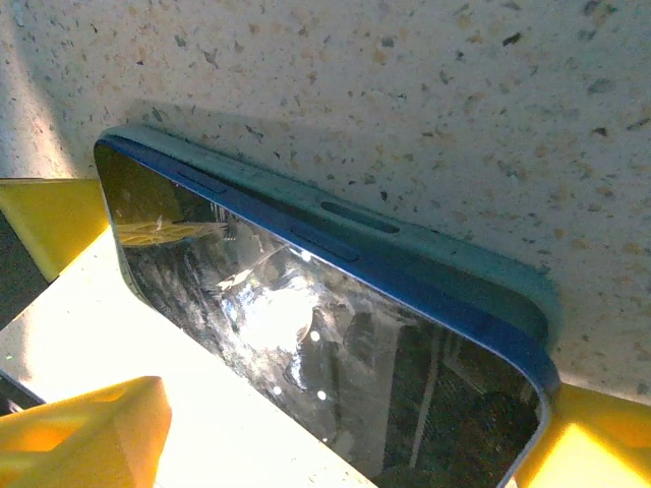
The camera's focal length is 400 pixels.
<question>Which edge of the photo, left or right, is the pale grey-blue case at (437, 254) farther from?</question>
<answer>Left.</answer>
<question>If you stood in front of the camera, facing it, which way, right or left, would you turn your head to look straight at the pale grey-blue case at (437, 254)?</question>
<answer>Left.</answer>
